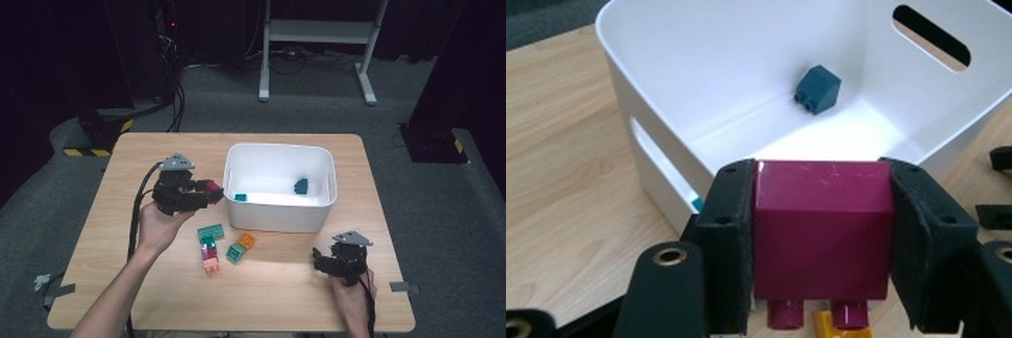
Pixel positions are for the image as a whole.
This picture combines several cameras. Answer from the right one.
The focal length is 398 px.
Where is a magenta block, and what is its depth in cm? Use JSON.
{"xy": [824, 229], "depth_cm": 9.0}
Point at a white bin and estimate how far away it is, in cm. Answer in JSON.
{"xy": [693, 61], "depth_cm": 29.7}
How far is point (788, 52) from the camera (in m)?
0.36
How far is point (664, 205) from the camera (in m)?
0.28
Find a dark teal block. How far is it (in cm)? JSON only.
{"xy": [815, 88], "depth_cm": 38.6}
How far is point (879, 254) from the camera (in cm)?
9.2
